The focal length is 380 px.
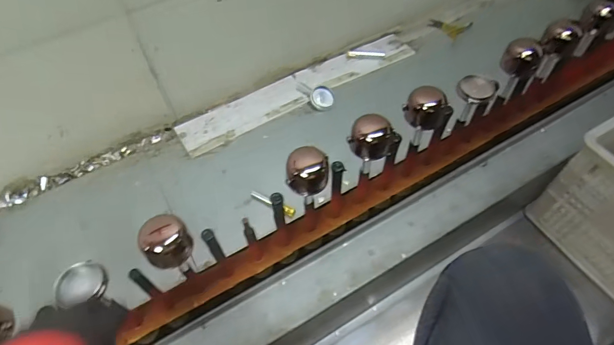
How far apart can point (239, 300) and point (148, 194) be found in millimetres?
267

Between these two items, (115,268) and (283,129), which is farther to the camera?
(283,129)

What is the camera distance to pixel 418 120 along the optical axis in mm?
562

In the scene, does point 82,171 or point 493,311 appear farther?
point 82,171

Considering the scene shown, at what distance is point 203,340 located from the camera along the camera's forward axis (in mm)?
574

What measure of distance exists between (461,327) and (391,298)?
0.411 meters

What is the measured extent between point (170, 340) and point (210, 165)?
12.70 inches

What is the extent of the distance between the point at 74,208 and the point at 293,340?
472 mm

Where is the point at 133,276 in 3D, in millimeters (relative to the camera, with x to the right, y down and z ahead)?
(-218, 130, 479)

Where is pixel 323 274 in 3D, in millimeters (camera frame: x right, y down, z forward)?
(26, 164, 615)

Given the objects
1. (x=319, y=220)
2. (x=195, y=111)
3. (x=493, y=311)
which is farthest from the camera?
(x=195, y=111)

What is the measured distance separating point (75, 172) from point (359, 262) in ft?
1.888

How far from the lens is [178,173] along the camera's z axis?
73.9cm

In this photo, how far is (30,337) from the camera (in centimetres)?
30.4

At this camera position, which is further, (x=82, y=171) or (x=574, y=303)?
(x=82, y=171)

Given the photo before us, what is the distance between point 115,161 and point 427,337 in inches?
26.37

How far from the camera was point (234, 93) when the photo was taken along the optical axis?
0.850 m

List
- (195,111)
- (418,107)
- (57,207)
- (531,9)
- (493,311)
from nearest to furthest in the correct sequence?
1. (493,311)
2. (418,107)
3. (57,207)
4. (195,111)
5. (531,9)

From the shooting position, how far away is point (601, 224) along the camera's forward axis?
70.7cm

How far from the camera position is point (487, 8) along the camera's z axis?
0.995 m

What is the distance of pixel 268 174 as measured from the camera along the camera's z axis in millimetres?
727

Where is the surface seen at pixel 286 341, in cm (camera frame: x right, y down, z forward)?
(-3.9, 31.3, 70.7)

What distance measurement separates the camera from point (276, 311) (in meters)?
0.589
